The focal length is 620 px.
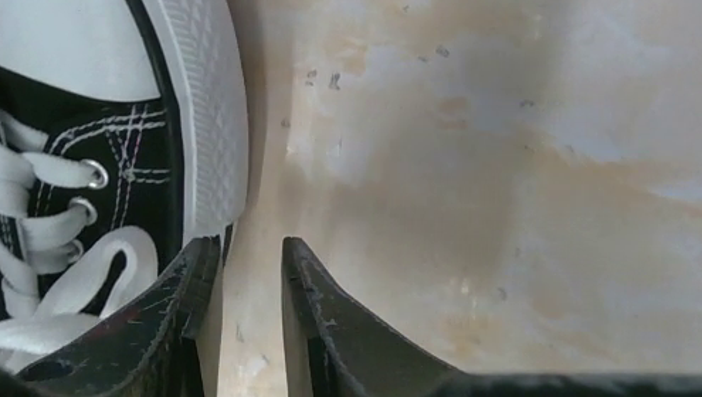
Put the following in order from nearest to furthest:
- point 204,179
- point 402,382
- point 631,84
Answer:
point 402,382 → point 631,84 → point 204,179

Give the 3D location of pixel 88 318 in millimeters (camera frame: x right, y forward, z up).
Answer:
(-70, 158, -32)

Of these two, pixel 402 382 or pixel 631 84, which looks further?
pixel 631 84

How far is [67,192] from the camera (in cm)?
16.4

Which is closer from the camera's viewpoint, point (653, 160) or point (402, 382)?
point (402, 382)

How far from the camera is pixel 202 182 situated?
0.514 ft

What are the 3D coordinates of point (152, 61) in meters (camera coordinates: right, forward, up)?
(-0.048, 0.142, 0.033)

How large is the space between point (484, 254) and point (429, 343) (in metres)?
0.031

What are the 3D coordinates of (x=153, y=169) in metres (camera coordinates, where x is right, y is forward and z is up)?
(-0.051, 0.152, 0.007)

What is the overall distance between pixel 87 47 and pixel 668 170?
133 mm

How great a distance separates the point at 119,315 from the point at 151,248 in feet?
0.239

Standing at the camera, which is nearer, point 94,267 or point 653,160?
point 653,160

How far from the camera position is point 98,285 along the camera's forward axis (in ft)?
0.519

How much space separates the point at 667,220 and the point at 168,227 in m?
0.117

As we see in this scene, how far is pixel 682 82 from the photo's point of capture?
132mm

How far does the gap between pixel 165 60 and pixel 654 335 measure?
0.128 meters

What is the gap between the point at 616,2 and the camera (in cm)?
13.1

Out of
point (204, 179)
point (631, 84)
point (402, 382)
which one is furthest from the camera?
point (204, 179)

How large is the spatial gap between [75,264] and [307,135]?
0.239 feet

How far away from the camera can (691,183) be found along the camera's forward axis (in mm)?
137

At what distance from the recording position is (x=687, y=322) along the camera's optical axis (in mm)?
145

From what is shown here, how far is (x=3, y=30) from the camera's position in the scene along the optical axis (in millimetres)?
145

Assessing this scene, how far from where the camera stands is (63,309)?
159 mm
